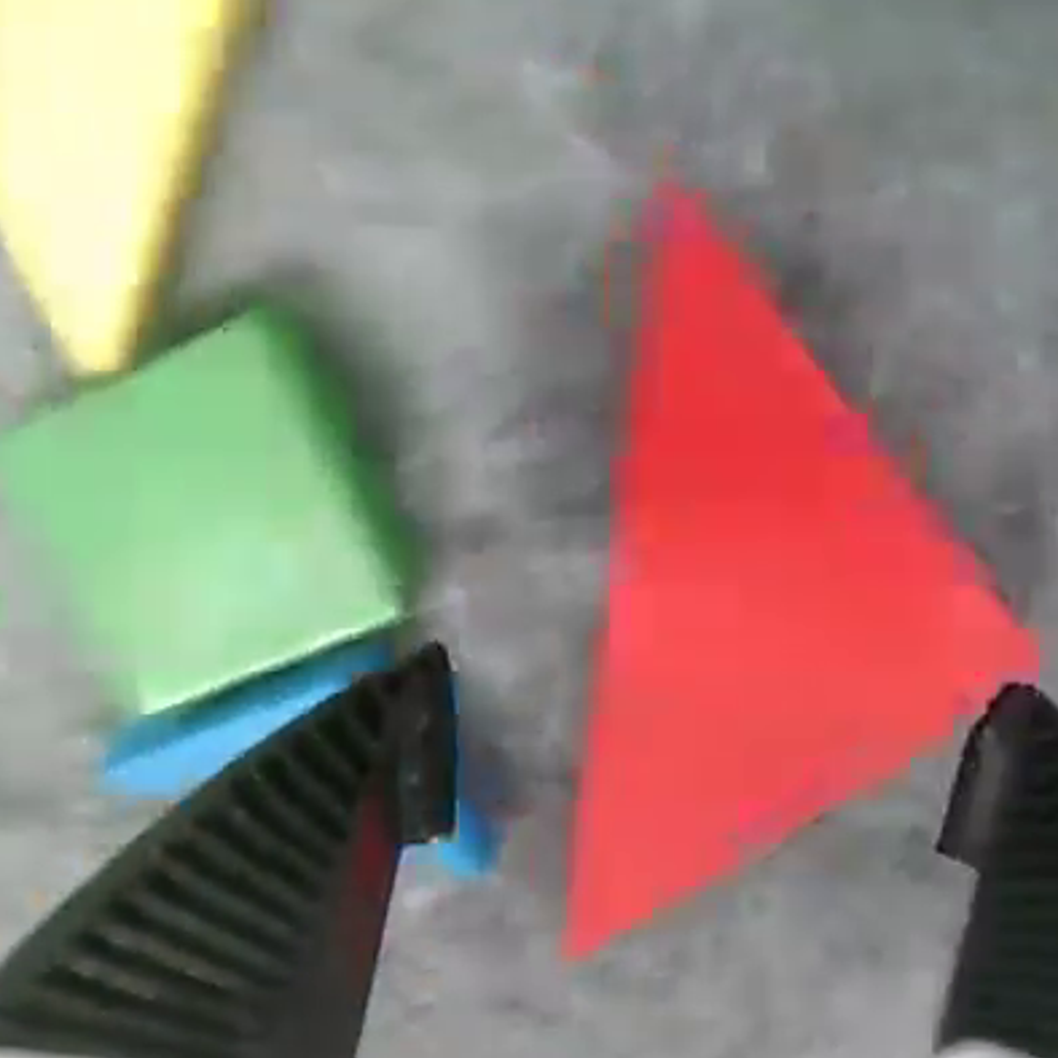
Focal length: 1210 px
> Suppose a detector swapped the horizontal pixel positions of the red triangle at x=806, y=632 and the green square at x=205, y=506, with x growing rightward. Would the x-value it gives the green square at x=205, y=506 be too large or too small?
too large
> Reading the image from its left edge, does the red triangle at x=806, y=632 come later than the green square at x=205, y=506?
yes
